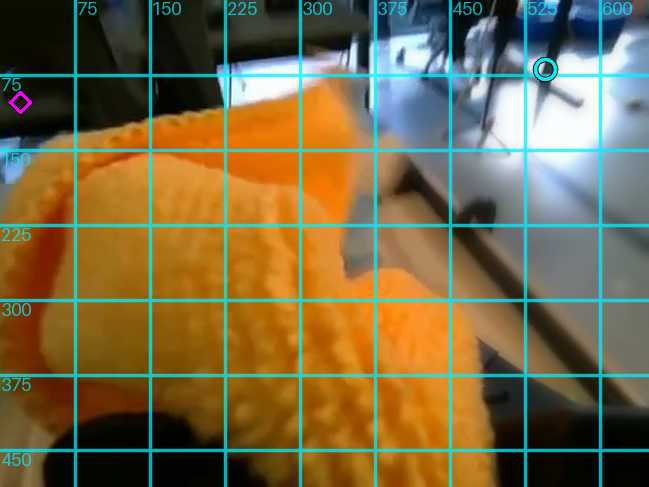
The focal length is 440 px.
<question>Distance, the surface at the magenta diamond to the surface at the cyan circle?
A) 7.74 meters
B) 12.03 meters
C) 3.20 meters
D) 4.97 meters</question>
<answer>C</answer>
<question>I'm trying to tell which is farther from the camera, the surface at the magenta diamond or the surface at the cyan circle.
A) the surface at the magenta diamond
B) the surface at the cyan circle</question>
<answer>B</answer>
